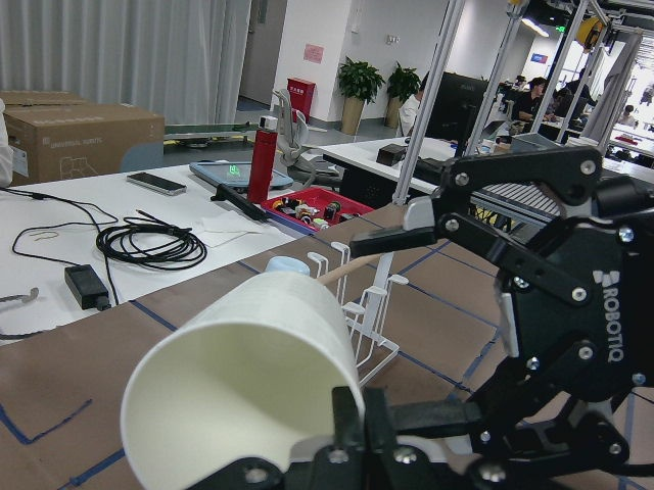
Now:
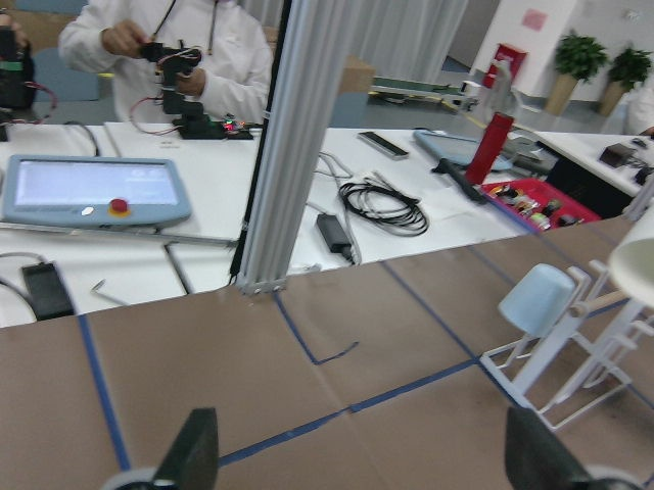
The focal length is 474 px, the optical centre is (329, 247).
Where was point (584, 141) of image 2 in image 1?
[365, 148]
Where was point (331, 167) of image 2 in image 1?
[92, 216]
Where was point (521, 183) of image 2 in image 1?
[303, 193]
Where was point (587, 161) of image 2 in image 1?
[367, 164]
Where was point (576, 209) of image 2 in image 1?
[355, 206]
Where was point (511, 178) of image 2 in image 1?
[294, 190]
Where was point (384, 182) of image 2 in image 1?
[152, 218]
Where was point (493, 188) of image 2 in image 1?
[273, 202]
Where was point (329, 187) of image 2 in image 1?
[88, 236]
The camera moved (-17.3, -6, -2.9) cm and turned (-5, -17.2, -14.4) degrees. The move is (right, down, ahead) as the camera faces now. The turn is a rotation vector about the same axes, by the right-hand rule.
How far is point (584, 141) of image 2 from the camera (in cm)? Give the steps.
Same point in image 1: (365, 148)
Lens distortion: small
With the camera's turn undone = (365, 148) rotated by (5, 17.2, 14.4) degrees = (550, 127)
Parallax in x = 550 - 584 = -34 px
Pixels from centre = 550 - 329 = 221 px
Depth = (focal length * move right - pixels from centre * move ahead) / parallax = (474 * (-17.3) - 221 * (-2.9)) / (-34) = (-8200.2 - (-640.9)) / (-34) = -7559.3 / (-34) = 222.3 cm
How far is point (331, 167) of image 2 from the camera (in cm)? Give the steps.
Same point in image 1: (92, 216)
Lens distortion: small
With the camera's turn undone = (92, 216) rotated by (5, 17.2, 14.4) degrees = (266, 142)
Parallax in x = 266 - 331 = -65 px
Pixels from centre = 266 - 329 = -63 px
Depth = (focal length * move right - pixels from centre * move ahead) / parallax = (474 * (-17.3) - (-63) * (-2.9)) / (-65) = (-8200.2 - 182.7) / (-65) = -8382.9 / (-65) = 129.0 cm
